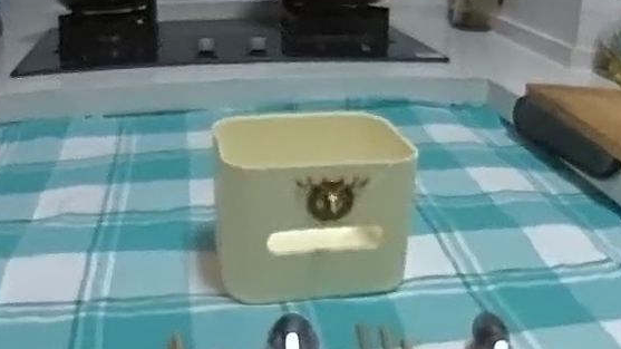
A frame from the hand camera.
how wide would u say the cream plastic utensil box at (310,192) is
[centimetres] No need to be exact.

Best guess: 16 cm.

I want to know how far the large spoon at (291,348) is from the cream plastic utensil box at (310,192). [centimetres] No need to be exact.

I get 12 cm.

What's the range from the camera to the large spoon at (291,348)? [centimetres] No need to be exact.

50 cm from the camera.

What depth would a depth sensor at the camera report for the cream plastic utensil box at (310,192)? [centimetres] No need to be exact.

Looks like 54 cm.

